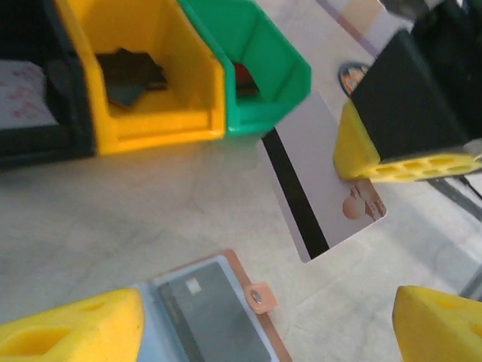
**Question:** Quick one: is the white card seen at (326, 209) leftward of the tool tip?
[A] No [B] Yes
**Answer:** A

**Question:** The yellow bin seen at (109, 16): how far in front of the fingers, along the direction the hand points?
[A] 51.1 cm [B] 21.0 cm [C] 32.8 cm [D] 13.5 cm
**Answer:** C

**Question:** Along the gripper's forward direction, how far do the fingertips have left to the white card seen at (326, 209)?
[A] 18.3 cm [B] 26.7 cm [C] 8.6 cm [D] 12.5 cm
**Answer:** C

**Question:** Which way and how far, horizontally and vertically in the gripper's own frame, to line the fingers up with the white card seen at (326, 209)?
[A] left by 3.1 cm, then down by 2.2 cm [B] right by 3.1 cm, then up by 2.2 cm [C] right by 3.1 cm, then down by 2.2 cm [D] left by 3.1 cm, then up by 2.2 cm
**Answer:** C

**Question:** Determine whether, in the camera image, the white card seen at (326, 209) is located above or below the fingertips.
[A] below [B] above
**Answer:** B

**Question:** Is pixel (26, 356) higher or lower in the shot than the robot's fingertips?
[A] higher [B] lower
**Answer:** B

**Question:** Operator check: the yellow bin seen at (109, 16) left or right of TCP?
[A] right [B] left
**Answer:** B

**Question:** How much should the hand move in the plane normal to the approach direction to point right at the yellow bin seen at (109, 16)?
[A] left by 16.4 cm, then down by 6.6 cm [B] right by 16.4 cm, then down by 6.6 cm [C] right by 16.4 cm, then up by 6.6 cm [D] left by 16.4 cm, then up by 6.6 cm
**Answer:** D

